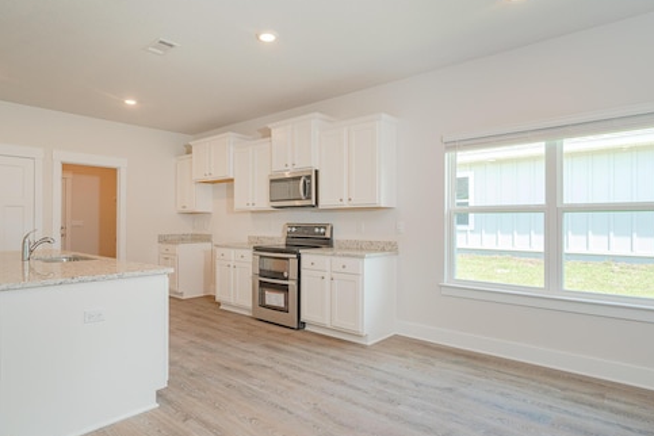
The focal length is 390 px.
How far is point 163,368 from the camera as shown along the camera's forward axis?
2501 millimetres

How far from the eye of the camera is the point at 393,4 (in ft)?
9.06

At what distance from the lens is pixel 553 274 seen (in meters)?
3.39

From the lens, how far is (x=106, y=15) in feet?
9.02

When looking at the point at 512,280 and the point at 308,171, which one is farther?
the point at 308,171

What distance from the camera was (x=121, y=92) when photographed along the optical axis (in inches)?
172

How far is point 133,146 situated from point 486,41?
501 centimetres

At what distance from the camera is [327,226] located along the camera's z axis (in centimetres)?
478

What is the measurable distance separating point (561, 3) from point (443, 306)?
2.63 m

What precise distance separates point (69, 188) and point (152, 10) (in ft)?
19.2

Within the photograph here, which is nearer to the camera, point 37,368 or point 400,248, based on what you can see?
point 37,368

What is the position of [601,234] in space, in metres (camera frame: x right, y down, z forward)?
(2.14, 0.14, 3.23)

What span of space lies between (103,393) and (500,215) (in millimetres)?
3448

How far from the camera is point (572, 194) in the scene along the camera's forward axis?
3.35m

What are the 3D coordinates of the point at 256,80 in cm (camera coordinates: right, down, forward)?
(-75, -144, 411)

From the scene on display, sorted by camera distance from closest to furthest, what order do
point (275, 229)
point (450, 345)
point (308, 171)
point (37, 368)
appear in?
point (37, 368) → point (450, 345) → point (308, 171) → point (275, 229)

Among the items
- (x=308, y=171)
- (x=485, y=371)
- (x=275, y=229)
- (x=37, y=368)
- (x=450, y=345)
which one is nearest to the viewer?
(x=37, y=368)

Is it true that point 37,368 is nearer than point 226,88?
Yes

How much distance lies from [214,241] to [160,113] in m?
2.15

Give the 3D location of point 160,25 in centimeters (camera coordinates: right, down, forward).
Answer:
(-127, -146, 291)

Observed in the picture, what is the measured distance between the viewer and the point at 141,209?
5.97m

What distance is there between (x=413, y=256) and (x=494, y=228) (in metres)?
0.81

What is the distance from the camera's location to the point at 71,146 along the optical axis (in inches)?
205
